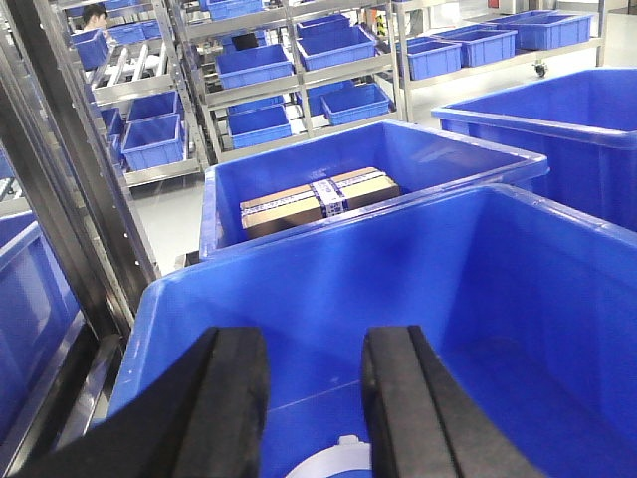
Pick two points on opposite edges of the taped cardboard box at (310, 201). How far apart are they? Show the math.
Physical size: about 24.7 cm
Opposite edges: (242, 222), (391, 178)
Apparent size = sqrt((391 - 242)^2 + (222 - 178)^2) = 155 px
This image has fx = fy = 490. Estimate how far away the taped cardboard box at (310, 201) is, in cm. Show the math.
Distance from the camera = focal length * physical size / apparent size = 490 * 24.7 / 155 = 78.1 cm
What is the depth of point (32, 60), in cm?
58.4
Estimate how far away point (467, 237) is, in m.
0.447
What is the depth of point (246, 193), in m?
0.887
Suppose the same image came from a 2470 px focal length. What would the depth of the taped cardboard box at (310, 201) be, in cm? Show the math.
Distance from the camera = focal length * physical size / apparent size = 2470 * 24.7 / 155 = 393.6 cm
